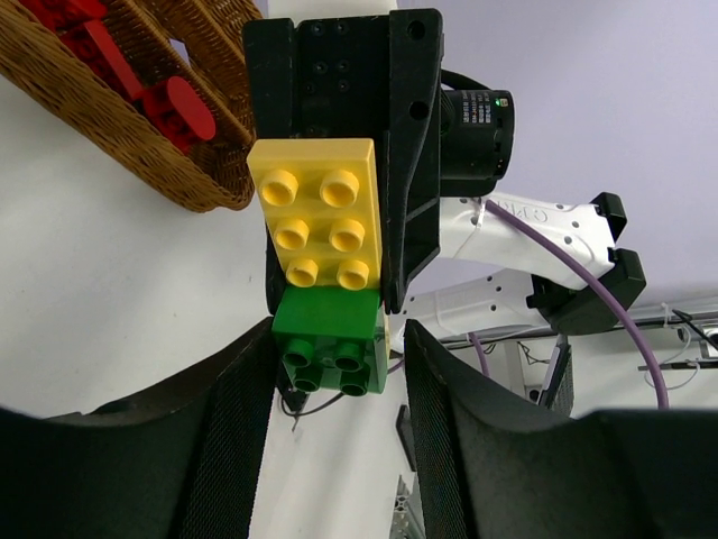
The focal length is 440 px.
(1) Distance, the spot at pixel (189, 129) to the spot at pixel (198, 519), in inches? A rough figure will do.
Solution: 16
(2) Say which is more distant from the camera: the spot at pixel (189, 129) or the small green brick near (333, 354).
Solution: spot at pixel (189, 129)
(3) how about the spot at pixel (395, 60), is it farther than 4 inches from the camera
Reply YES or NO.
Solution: YES
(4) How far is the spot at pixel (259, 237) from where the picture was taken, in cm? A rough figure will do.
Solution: 59
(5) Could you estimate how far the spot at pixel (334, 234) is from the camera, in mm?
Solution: 114
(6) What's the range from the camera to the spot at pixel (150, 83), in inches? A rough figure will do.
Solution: 17
